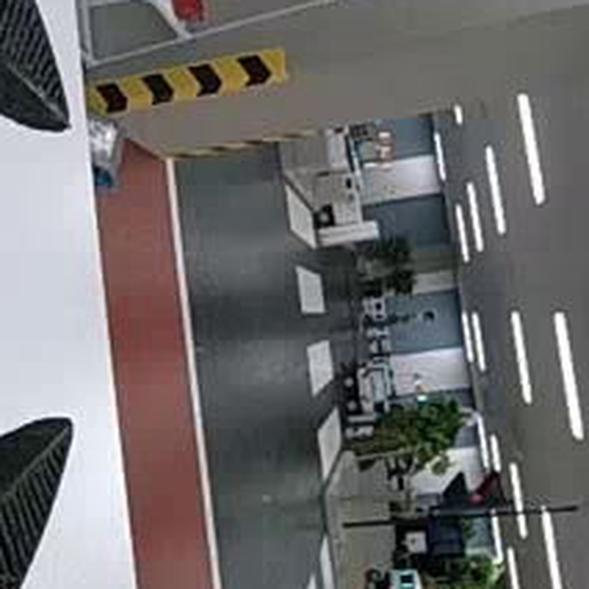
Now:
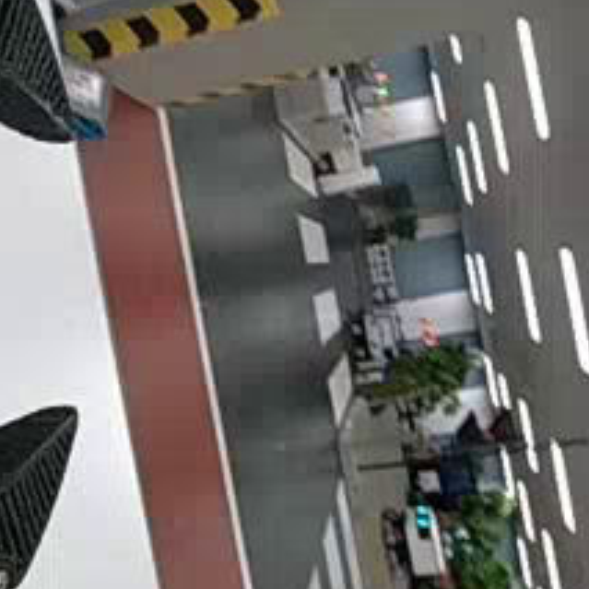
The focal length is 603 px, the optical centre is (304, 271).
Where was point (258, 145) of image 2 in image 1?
[261, 196]
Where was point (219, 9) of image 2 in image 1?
[232, 72]
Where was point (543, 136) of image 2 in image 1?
[539, 202]
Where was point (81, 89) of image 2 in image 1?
[95, 140]
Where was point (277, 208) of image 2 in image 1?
[277, 258]
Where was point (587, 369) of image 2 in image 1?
[578, 434]
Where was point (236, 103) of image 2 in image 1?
[242, 156]
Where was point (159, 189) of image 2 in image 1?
[162, 236]
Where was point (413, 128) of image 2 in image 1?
[413, 184]
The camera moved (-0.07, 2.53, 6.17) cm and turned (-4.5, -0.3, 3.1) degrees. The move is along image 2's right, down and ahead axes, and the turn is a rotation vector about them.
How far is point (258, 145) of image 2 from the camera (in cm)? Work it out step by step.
Same point in image 1: (261, 196)
Lens distortion: small
With the camera's turn undone = (261, 196) rotated by (4.5, 0.3, -3.1) degrees = (258, 150)
Parallax in y = 150 - 145 = 5 px, too small to triangulate
Depth ≈ 567.2 cm
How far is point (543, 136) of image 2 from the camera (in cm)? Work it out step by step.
Same point in image 1: (539, 202)
Lens distortion: small
With the camera's turn undone = (539, 202) rotated by (4.5, 0.3, -3.1) degrees = (540, 140)
Parallax in y = 140 - 136 = 4 px, too small to triangulate
Depth ≈ 614.0 cm
